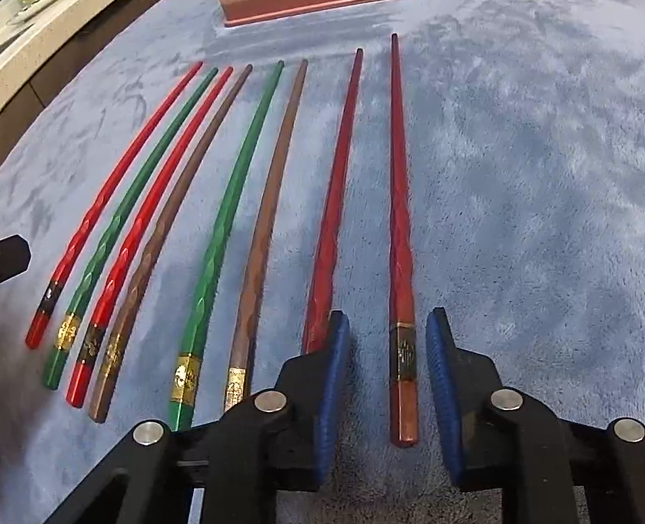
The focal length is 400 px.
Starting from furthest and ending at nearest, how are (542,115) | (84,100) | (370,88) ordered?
1. (84,100)
2. (370,88)
3. (542,115)

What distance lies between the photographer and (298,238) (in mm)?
168

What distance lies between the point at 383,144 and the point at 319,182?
36 mm

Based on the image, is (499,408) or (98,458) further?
(98,458)

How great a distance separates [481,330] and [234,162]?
147 millimetres

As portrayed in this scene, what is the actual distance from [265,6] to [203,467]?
13.89 inches

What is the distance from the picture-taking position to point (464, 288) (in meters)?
0.136

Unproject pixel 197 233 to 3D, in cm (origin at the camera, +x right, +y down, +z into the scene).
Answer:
(-5.9, -1.3, 18.5)

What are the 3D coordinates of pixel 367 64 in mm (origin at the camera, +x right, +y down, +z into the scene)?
(25, -121, 228)

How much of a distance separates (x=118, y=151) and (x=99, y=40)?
1.318ft

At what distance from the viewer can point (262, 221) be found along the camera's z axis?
0.577ft

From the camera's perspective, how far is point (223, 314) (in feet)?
0.516

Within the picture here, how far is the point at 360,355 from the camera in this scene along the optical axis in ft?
0.442

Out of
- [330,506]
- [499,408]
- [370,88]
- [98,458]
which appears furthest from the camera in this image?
[370,88]

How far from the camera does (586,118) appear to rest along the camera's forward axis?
161mm

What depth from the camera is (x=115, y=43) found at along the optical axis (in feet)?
1.360

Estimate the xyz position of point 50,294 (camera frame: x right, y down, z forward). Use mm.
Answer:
(-155, 22, 191)

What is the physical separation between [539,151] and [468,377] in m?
0.122

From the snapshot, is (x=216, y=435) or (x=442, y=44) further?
(x=442, y=44)

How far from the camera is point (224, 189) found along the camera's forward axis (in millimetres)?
196

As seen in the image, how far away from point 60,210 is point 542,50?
33.0 centimetres

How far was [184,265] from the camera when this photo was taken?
17.7cm

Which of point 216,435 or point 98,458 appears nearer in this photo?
point 216,435
